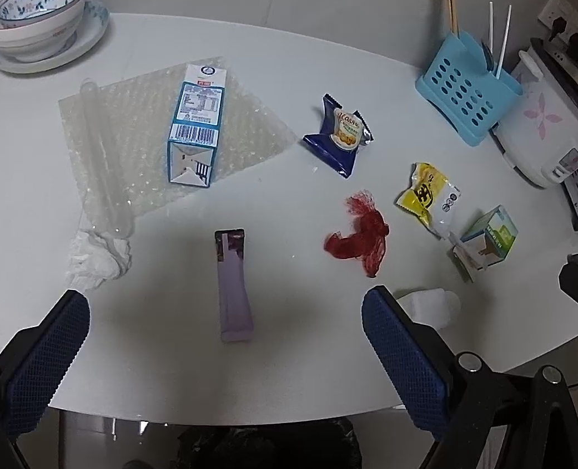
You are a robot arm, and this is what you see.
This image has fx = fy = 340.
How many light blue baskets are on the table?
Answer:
There is one light blue basket on the table.
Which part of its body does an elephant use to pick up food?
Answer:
An elephant picks up food with its trunk.
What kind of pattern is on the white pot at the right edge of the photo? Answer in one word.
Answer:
Floral
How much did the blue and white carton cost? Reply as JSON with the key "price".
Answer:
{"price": "can't tell from the photo"}
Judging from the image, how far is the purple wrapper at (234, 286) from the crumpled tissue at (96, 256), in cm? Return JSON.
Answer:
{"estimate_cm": 12.4}
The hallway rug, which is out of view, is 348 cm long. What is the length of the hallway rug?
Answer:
348 cm
